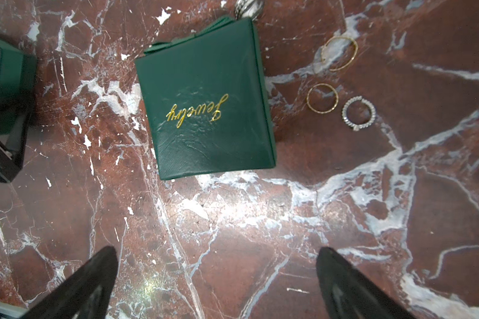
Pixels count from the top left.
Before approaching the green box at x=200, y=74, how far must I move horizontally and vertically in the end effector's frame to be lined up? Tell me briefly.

Move 10 millimetres left and 65 millimetres up.

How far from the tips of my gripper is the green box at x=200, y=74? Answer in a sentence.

The straight-line distance between the gripper tips and the green box at x=200, y=74 is 95 millimetres.

